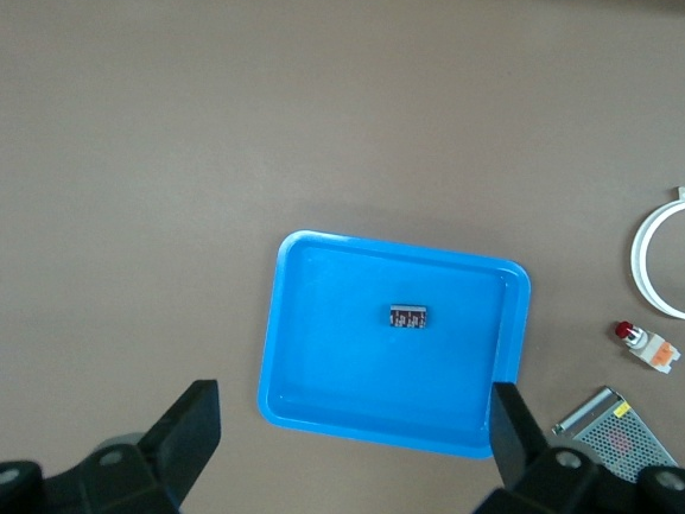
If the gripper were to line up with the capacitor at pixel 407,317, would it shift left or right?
right
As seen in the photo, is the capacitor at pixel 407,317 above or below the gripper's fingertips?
above
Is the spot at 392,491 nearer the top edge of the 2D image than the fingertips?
no
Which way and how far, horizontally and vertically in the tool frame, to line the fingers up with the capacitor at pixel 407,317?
41mm to the right, then 86mm down
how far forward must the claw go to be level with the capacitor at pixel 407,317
437mm
